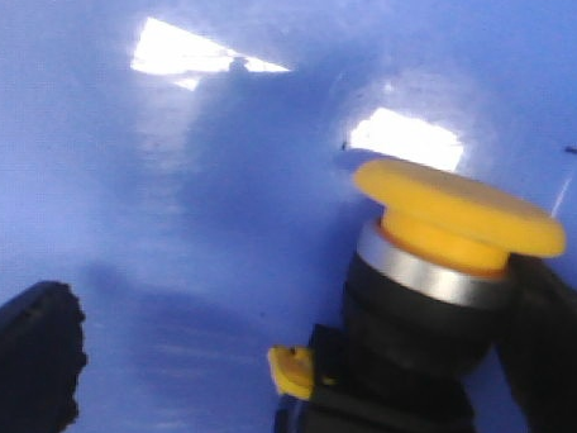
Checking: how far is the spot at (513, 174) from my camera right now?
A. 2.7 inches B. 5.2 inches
B
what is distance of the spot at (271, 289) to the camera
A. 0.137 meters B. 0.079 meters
A
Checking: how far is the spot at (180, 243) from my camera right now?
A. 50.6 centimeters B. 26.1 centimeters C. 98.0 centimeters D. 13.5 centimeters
D
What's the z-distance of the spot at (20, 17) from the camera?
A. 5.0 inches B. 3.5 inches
A
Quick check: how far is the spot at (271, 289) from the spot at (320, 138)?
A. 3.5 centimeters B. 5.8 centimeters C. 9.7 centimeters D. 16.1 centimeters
A
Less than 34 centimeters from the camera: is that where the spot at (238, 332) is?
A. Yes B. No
A
